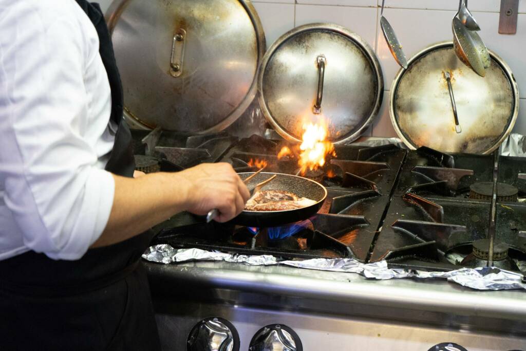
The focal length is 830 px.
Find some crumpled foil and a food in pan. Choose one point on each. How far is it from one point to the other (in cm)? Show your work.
Crumpled foil: at (202, 256), depth: about 190.8 cm
Food in pan: at (277, 201), depth: about 208.4 cm
Offset in the image plane: about 21.0 cm
Depth offset = 208.4 - 190.8 = 17.6 cm
Total distance = sqrt(offset in the image plane^2 + depth offset^2) = sqrt(21.0^2 + 17.6^2) = 27.4 cm
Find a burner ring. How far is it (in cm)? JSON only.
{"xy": [488, 191], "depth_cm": 220.5}
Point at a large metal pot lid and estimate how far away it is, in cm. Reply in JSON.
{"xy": [469, 97], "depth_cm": 256.1}
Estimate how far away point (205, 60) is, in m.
2.74
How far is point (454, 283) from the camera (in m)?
1.79
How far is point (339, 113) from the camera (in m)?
2.67
